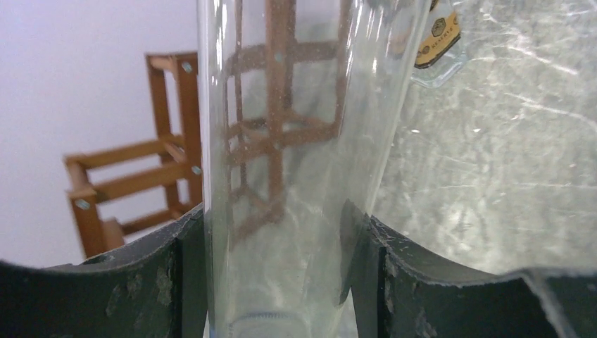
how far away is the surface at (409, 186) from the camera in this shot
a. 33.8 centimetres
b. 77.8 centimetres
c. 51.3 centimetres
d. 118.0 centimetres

a

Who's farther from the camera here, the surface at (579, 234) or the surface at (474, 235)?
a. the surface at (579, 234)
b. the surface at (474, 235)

b

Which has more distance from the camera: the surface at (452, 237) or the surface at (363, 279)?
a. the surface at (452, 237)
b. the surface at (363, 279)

a

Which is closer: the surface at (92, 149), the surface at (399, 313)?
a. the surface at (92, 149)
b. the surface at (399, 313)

b

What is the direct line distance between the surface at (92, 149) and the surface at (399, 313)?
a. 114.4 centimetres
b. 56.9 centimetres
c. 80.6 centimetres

b

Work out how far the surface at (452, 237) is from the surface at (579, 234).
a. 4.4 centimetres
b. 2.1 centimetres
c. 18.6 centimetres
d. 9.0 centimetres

d

